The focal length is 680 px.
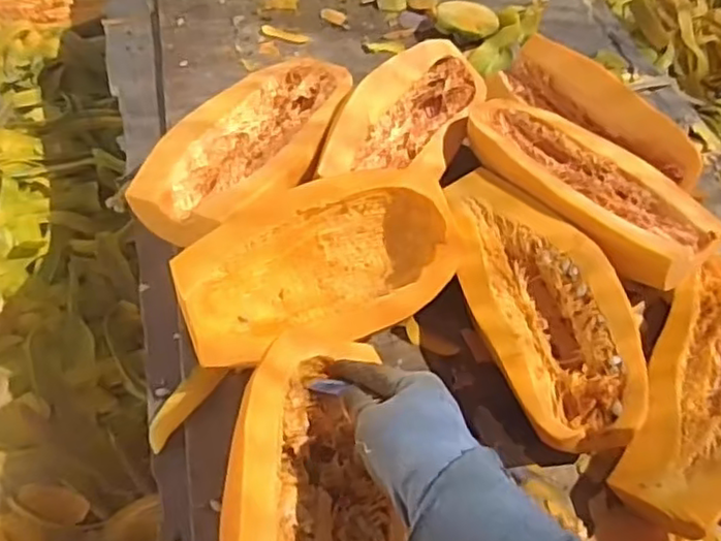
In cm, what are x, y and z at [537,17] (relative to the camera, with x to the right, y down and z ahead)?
(23.4, -33.4, 88.3)

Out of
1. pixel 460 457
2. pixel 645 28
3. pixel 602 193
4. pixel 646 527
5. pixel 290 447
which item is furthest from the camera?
pixel 645 28

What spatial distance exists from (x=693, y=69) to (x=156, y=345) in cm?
106.1

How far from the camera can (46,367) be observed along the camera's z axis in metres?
0.780

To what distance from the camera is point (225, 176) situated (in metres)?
0.631

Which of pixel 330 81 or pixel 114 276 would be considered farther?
pixel 114 276

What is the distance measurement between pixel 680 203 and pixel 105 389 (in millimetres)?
650

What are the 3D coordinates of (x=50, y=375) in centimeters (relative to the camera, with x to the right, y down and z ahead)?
(-35.0, 11.8, 77.8)

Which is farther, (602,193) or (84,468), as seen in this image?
(84,468)

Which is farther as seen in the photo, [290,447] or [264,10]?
[264,10]

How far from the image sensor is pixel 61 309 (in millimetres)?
810

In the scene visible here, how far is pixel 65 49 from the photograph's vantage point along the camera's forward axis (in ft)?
3.489

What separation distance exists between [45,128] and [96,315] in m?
0.284

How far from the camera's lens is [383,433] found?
389mm

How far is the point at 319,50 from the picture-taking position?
820 millimetres

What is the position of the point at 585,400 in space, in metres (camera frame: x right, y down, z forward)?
(0.171, 0.098, 0.513)

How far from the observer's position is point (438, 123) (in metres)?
0.699

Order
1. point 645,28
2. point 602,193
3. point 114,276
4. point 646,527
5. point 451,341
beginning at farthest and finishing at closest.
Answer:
point 645,28 > point 114,276 > point 602,193 > point 451,341 > point 646,527

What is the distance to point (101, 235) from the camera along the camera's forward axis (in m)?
0.813

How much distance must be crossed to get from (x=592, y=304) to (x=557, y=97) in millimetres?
281

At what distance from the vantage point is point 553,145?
686 mm

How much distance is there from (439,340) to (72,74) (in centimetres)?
80.2

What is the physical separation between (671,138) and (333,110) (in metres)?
0.341
